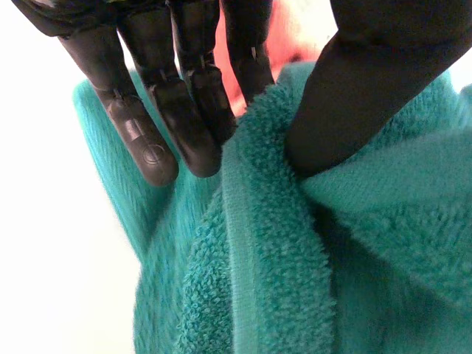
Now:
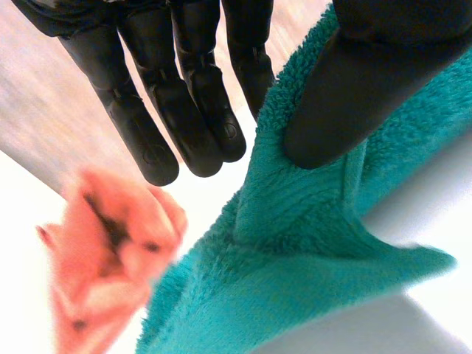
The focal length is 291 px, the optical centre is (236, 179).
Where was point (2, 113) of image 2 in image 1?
out of view
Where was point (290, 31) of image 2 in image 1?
out of view
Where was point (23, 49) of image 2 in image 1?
out of view
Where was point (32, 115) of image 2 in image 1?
out of view
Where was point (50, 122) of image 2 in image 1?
out of view
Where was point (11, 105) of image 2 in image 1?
out of view
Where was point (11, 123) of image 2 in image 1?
out of view
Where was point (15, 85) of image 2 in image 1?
out of view
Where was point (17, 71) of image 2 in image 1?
out of view
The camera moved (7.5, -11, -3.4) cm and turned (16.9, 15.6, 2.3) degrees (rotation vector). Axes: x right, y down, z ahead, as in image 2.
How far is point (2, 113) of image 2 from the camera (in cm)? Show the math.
Match in image 1: out of view, so can't triangulate
Depth by eye ≈ 53.3 cm
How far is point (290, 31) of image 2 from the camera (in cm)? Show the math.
Match in image 1: out of view, so can't triangulate
Depth by eye ≈ 63.8 cm
